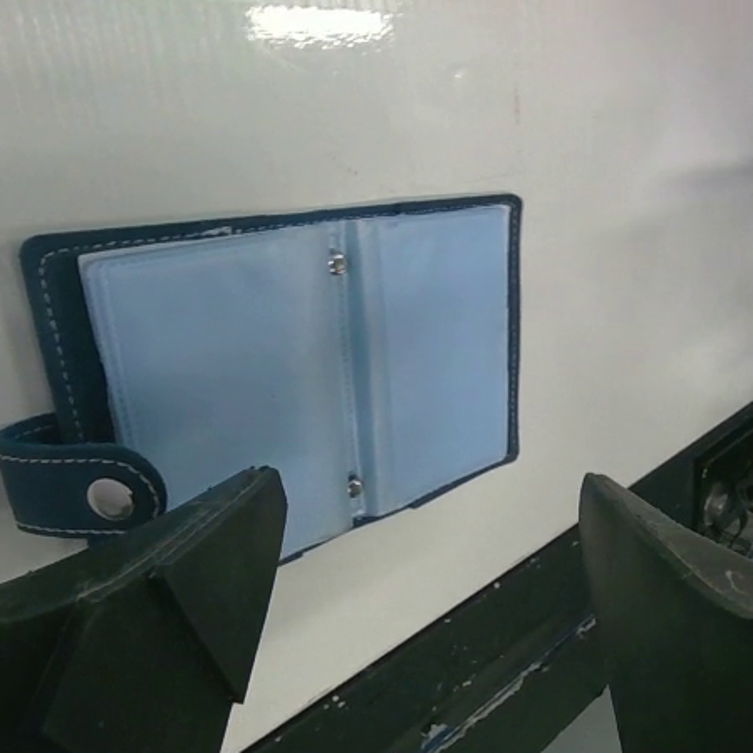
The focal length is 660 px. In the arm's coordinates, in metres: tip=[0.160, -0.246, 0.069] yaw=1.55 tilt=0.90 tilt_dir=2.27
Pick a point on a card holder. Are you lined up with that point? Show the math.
Card holder: at (332, 347)
Spot straight below the gripper: (302, 417)
Error right in the image: about 0.012 m
Error up in the image: about 0.018 m
Image right, in the arm's axes = (cos(yaw), sin(yaw)) = (cos(1.55), sin(1.55)) = (0.021, 1.000)
Image up, in the arm's axes = (-sin(yaw), cos(yaw)) = (-1.000, 0.021)
Move = error right * image right + error up * image up = 0.012 * (0.021, 1.000) + 0.018 * (-1.000, 0.021) = (-0.018, 0.012) m
Goal = tip + move = (0.160, -0.246) + (-0.018, 0.012) = (0.142, -0.234) m
Length of the move = sqrt((-0.018)^2 + 0.012^2) = 0.022 m
Lined up (within 0.02 m)? 0.022 >= 0.02, so no
